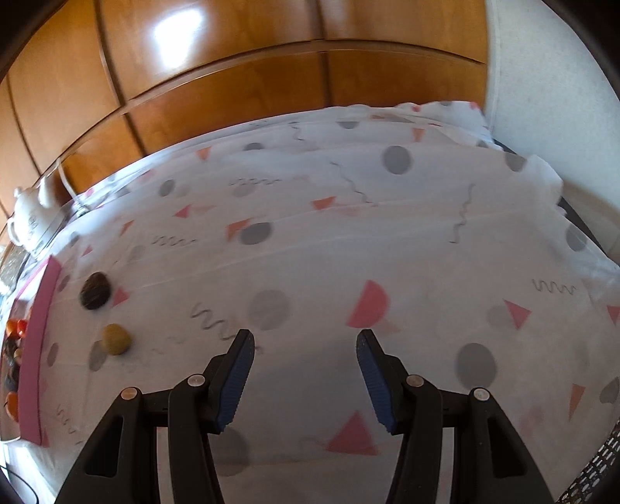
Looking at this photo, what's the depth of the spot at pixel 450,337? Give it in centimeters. 12.0 centimeters
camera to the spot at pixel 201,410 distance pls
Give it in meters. 0.062 meters
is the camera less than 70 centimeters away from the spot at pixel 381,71 yes
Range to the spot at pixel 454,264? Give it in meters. 0.152 meters
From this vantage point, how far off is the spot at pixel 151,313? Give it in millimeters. 162 millimeters
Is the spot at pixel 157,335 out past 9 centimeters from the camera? yes
